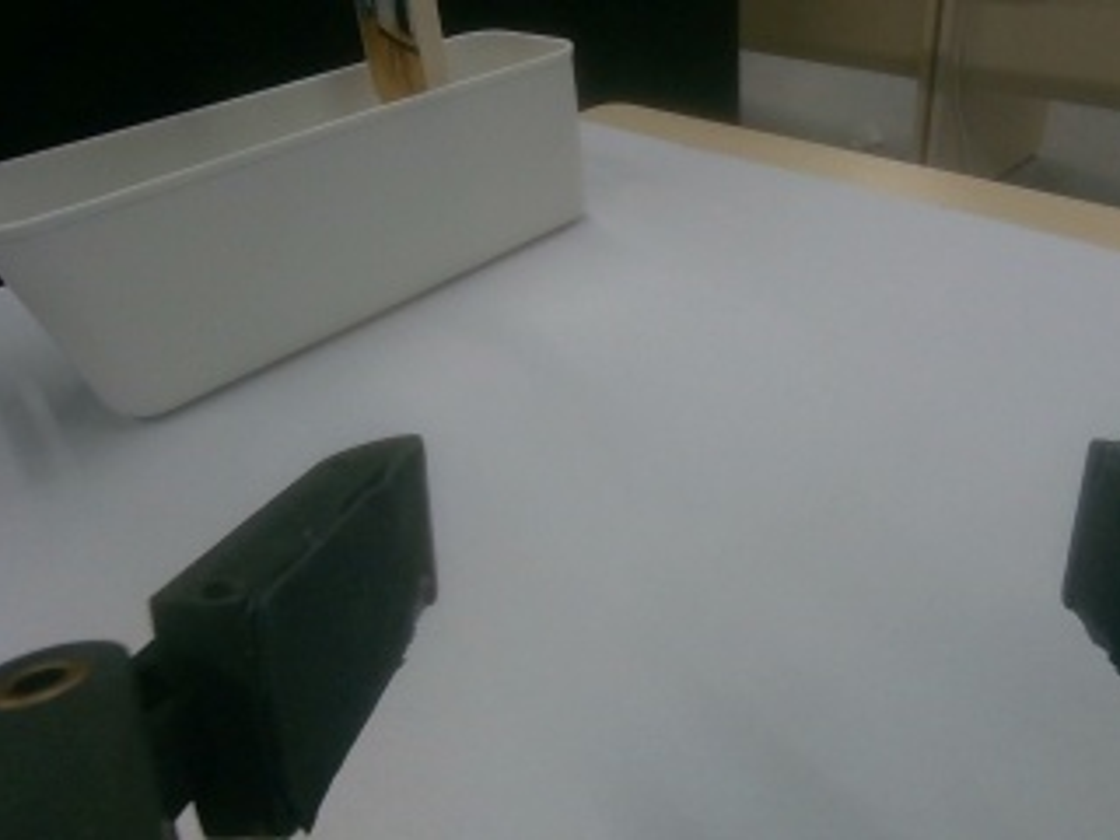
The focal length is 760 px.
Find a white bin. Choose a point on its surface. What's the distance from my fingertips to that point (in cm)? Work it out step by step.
Where the fingertips would meet: at (737, 464), depth ≈ 11.2 cm
White bin: at (201, 236), depth ≈ 30.8 cm
Forward = object depth − fingertip depth = 30.8 − 11.2 = 19.6 cm
Right of the fingertips ≈ -20.3 cm
Down from the fingertips ≈ -8.1 cm
Distance = √(forward² + right² + down²) = √(19.6² + (-20.3)² + (-8.1)²) = 29.4 cm
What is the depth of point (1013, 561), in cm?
23.0
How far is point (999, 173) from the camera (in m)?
2.09
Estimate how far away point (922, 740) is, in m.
0.19
